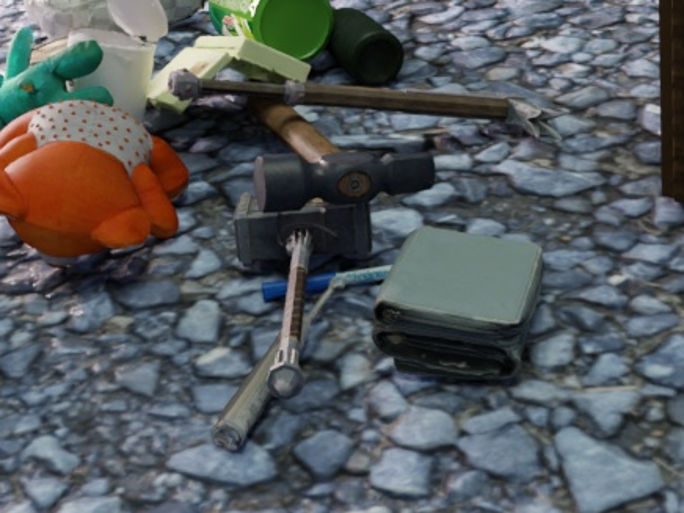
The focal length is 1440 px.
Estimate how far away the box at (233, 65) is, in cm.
128.0
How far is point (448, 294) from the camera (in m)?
0.928
